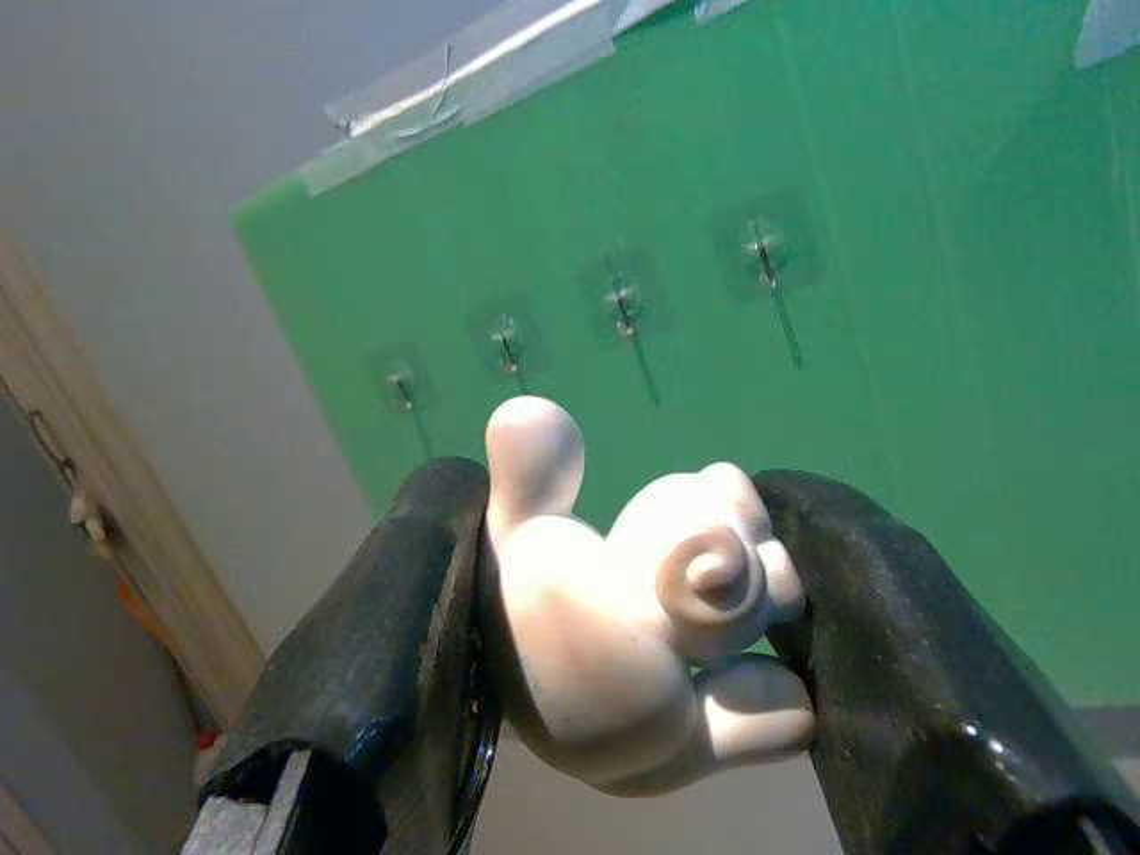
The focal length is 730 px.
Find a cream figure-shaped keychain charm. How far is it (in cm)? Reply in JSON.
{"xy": [615, 652], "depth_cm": 7.1}
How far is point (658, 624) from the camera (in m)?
0.071
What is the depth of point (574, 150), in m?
0.405
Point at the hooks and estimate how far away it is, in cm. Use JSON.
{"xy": [618, 309], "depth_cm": 43.0}
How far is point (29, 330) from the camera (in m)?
0.801
